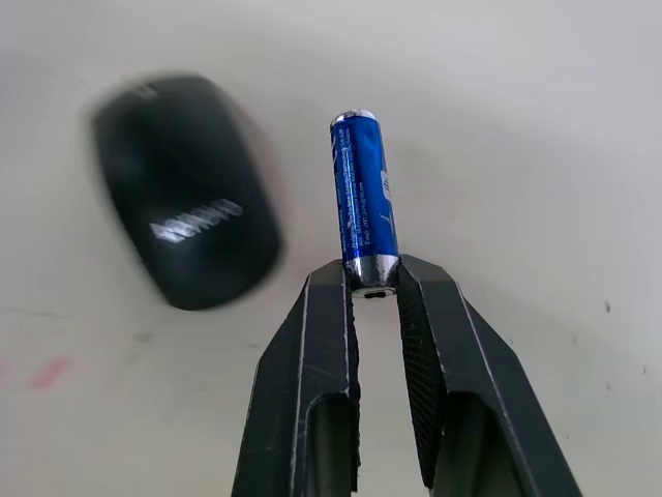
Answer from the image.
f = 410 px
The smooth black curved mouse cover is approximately 5.1 cm in width.
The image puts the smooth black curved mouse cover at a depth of 14.4 cm.
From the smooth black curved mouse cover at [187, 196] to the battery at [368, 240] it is 7.8 cm.
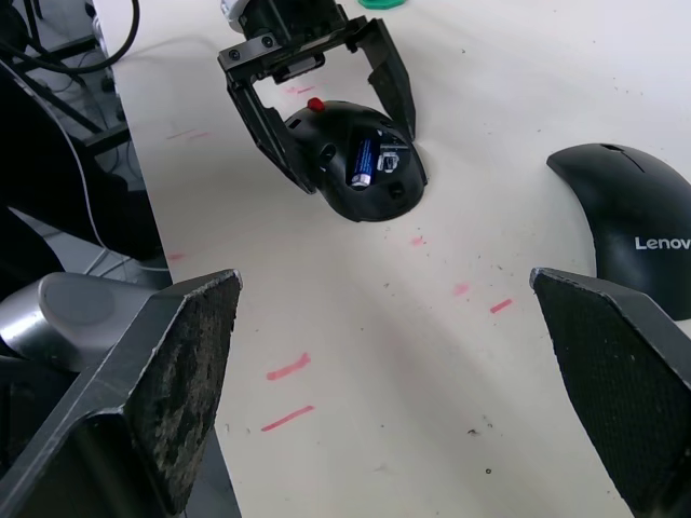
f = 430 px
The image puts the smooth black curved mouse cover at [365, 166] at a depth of 23.1 cm.
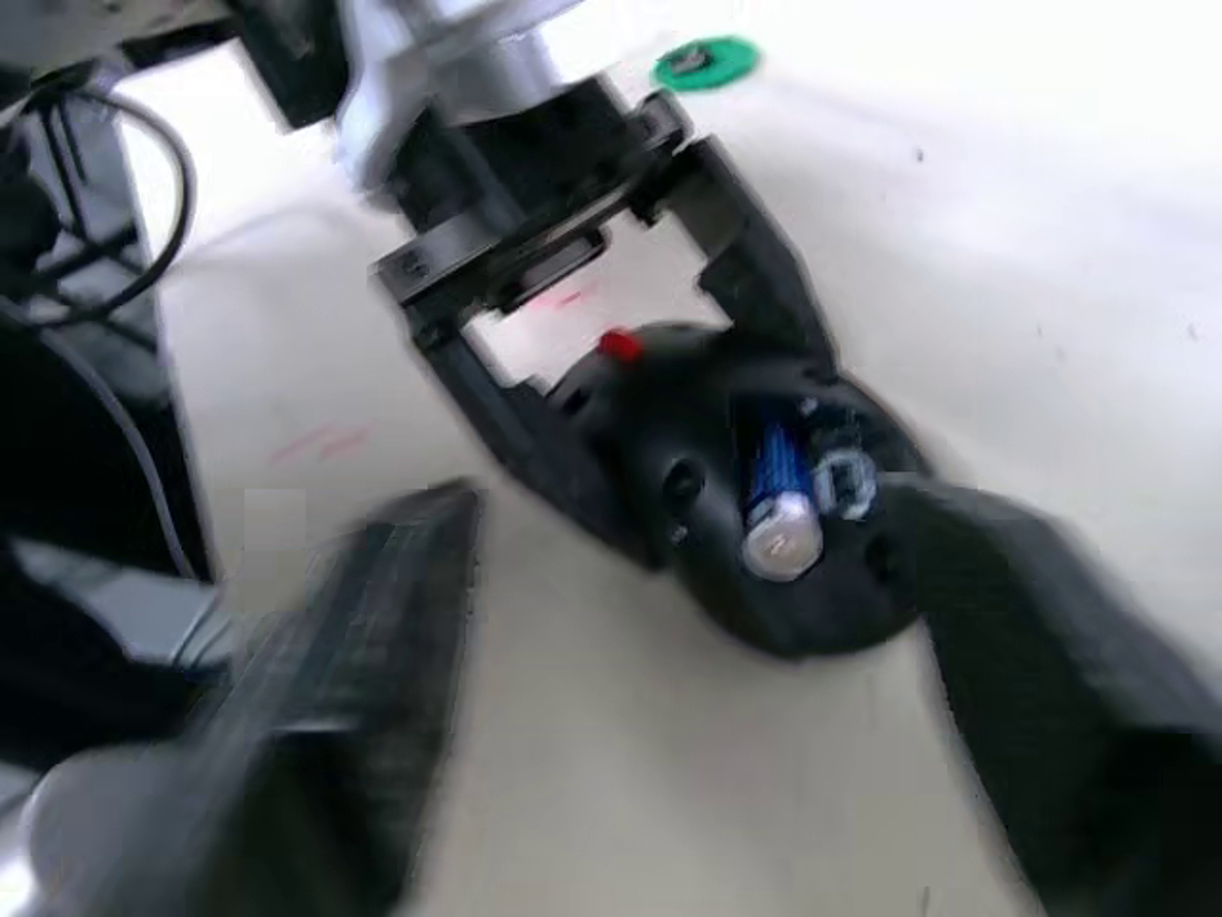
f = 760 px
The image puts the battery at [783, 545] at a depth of 14.6 cm.
